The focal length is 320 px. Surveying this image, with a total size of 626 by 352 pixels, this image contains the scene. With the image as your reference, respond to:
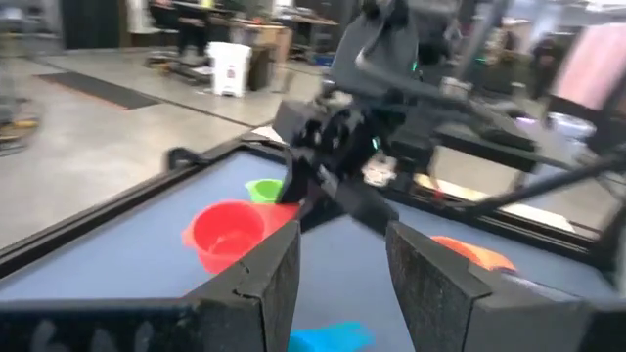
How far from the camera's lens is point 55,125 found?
8.337 feet

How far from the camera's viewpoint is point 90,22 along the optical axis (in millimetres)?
4585

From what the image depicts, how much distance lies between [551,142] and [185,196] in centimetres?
109.1

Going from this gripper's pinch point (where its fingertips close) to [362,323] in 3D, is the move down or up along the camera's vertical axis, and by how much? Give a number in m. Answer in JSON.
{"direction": "down", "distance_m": 0.149}

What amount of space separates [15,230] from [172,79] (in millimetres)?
3205

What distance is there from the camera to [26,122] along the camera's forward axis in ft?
8.202

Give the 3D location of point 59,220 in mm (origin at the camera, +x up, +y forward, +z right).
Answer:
(-215, 1617, -1326)

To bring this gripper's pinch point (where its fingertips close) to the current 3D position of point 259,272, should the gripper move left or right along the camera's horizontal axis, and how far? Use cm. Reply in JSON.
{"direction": "left", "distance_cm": 2.2}

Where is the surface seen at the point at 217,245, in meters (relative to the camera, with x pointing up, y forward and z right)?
(-0.073, 0.344, -0.107)

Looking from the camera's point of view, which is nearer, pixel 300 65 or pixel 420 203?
pixel 420 203

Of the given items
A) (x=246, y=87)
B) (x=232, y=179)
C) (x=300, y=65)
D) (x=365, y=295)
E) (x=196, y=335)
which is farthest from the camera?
(x=300, y=65)

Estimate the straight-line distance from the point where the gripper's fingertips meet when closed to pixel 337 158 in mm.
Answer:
177

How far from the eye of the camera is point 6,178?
1844 millimetres

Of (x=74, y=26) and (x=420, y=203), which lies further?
(x=74, y=26)

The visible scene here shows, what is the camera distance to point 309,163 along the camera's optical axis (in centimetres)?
30.5

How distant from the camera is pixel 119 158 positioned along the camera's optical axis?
2251 millimetres

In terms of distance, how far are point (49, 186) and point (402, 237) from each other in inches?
93.43

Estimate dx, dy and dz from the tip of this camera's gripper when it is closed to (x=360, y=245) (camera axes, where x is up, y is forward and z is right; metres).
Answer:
(-0.085, 0.384, 0.059)

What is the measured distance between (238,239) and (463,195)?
525 millimetres

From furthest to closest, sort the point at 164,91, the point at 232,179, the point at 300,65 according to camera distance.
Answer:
the point at 300,65 → the point at 164,91 → the point at 232,179

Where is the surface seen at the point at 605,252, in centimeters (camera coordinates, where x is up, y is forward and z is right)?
(-12.5, 53.1, 49.1)

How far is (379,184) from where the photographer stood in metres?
0.643

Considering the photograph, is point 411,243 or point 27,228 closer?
point 411,243

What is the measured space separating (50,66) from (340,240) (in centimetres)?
499.4

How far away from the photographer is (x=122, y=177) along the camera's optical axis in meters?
2.056

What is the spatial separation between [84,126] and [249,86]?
7.472 feet

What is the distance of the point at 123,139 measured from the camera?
8.319 ft
